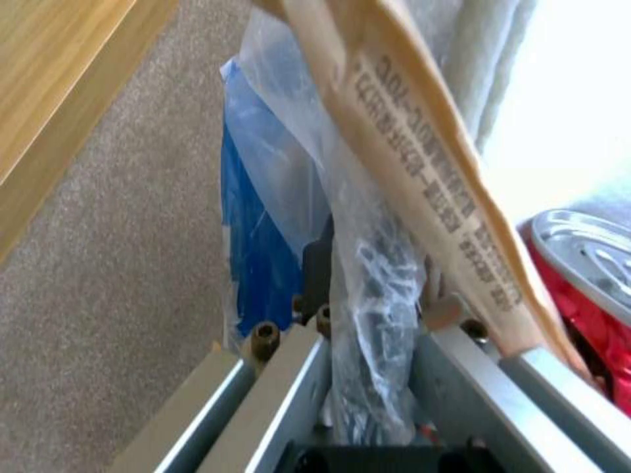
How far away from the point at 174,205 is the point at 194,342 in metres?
0.14

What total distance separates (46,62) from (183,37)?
0.18 meters

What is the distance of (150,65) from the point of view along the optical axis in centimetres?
42.3

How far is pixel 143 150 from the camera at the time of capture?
0.41 metres

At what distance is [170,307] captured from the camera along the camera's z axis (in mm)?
404

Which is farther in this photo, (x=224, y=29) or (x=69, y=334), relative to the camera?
(x=224, y=29)

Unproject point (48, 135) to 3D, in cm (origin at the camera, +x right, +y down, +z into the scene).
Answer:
(-25.9, -7.7, 30.9)

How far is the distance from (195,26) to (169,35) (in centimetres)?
3.8

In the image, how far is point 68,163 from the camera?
1.218 ft

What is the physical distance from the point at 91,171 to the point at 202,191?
5.07 inches

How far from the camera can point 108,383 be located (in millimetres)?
369

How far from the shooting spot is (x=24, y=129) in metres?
0.29

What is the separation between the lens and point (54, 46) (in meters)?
0.30

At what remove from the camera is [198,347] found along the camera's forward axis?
0.42m

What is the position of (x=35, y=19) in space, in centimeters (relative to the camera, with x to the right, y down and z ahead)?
(-26.4, -15.7, 30.1)

